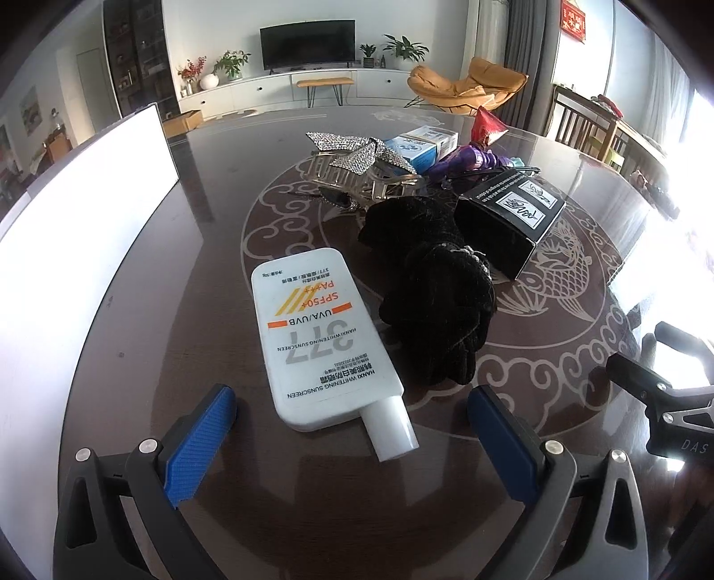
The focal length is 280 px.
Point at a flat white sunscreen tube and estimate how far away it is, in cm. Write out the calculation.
Position in the image: (319, 341)
Endpoints: (267, 378), (384, 345)
Span in pixels = √((384 − 267)² + (378 − 345)²) = 122 px
True span ≈ 4.3 cm
Distance from the camera = focal length × true span ÷ span in pixels = 280 × 4.3 ÷ 122 = 9.9 cm
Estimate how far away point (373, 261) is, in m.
0.16
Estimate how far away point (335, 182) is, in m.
0.13
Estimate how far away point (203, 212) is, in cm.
20.1
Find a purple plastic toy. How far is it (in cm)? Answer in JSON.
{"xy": [469, 161], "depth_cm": 17.7}
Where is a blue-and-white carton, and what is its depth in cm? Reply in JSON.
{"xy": [422, 145], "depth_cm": 21.0}
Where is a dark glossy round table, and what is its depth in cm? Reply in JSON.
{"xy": [179, 286], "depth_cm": 15.4}
